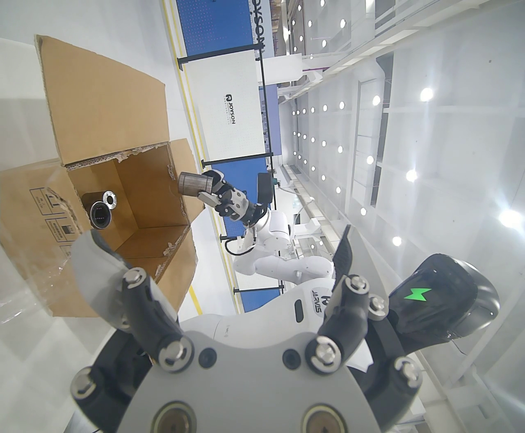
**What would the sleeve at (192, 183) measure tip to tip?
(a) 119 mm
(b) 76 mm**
(b) 76 mm

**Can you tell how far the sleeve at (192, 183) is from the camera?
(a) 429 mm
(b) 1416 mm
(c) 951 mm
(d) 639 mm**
(a) 429 mm

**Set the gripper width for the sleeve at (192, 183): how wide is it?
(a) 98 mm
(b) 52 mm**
(b) 52 mm

